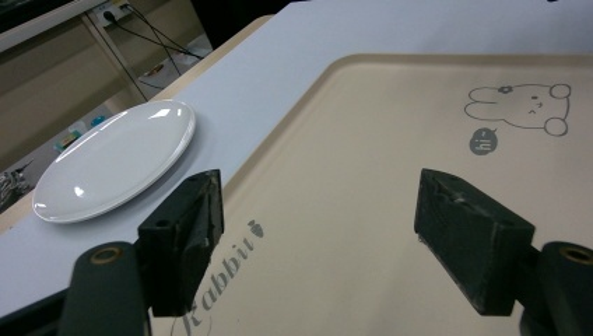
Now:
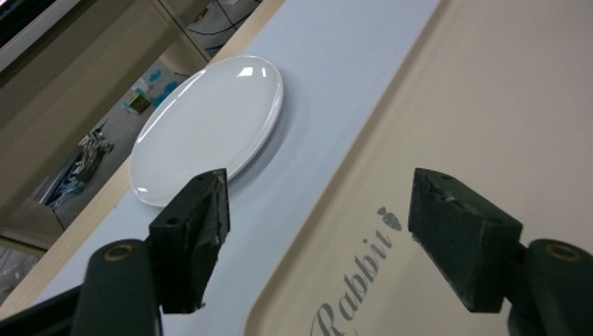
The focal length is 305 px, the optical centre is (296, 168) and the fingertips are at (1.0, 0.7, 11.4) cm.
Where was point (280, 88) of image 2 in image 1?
[192, 125]
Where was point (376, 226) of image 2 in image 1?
[245, 234]
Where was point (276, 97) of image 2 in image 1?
[187, 132]
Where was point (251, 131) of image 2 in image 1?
[160, 159]
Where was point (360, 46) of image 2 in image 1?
[265, 100]
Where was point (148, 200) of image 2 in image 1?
[45, 216]
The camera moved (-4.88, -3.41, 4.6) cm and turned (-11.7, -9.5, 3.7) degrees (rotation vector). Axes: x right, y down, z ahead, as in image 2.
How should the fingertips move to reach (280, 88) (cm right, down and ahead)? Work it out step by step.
In image 1: (192, 125)
Lens distortion: small
Without the rotation = (192, 125) rotated by (11.7, 9.5, -3.7) degrees = (238, 67)
Disparity in x = 238 - 280 = -42 px
Pixels from centre = 238 - 296 = -58 px
Depth = (focal length * move right - pixels from centre * move ahead) / disparity = (305 * (-4.88) - (-58) * 4.6) / (-42) = (-1488.4 - (-266.8)) / (-42) = -1221.6 / (-42) = 29.1 cm
Right of the camera = (x - centre x) * depth / focal length = (280 - 296) * 29.1 / 305 = -1.5 cm
Down from the camera = (y - centre y) * depth / focal length = (88 - 168) * 29.1 / 305 = -7.6 cm
From the fingertips = (right, down, depth) - fingertips = (-1.5, -7.6, 29.1) - (1.0, 0.7, 11.4) = (-2.5, -8.3, 17.7) cm
Between the fingers? no
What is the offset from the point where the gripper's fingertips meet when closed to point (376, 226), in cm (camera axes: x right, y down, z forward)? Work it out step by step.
In image 1: (245, 234)
Lens distortion: small
Without the rotation = (245, 234) rotated by (11.7, 9.5, -3.7) degrees = (299, 172)
Disparity in x = 299 - 376 = -77 px
Pixels from centre = 299 - 296 = 3 px
Depth = (focal length * move right - pixels from centre * move ahead) / disparity = (305 * (-4.88) - 3 * 4.6) / (-77) = (-1488.4 - 13.8) / (-77) = -1502.2 / (-77) = 19.5 cm
Right of the camera = (x - centre x) * depth / focal length = (376 - 296) * 19.5 / 305 = 5.1 cm
Down from the camera = (y - centre y) * depth / focal length = (226 - 168) * 19.5 / 305 = 3.7 cm
From the fingertips = (right, down, depth) - fingertips = (5.1, 3.7, 19.5) - (1.0, 0.7, 11.4) = (4.1, 3.0, 8.1) cm
Between the fingers? no
